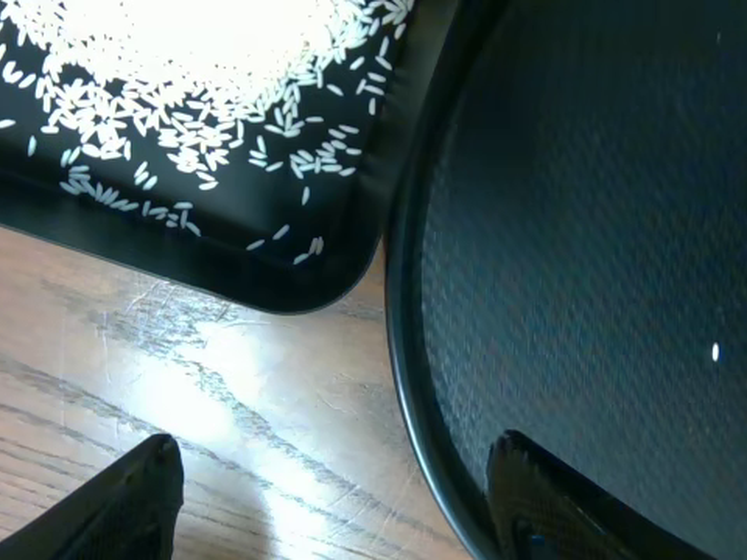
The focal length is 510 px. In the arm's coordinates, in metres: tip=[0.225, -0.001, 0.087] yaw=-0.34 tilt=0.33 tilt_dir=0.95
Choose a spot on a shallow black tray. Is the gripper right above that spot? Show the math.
Shallow black tray: pixel (287, 288)
Spot straight below the gripper: (308, 331)
Offset right in the picture ≈ -0.008 m
Offset up in the picture ≈ 0.020 m
Picture right, in the arm's axes = (cos(yaw), sin(yaw)) = (cos(-0.34), sin(-0.34)) = (0.943, -0.333)
Picture up, in the arm's axes = (-sin(yaw), cos(yaw)) = (0.333, 0.943)
Move = offset right · picture right + offset up · picture up = -0.008 · (0.943, -0.333) + 0.020 · (0.333, 0.943) = (-0.001, 0.022) m
Target = tip + move = (0.225, -0.001) + (-0.001, 0.022) = (0.224, 0.021) m
Length of the move = √((-0.001)² + 0.022²) = 0.022 m
Lined up (within 0.02 m)? 0.022 ≥ 0.02, so no
